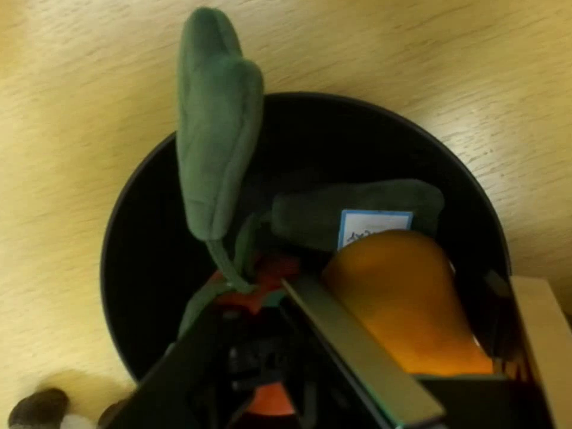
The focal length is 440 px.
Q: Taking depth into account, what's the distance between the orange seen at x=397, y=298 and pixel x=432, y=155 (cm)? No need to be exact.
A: 7
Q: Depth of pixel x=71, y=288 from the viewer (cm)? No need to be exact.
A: 27
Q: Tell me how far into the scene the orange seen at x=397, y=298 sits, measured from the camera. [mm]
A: 137
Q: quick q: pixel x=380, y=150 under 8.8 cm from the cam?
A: no
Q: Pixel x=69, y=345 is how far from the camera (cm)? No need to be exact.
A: 28
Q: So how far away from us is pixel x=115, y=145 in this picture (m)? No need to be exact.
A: 0.24
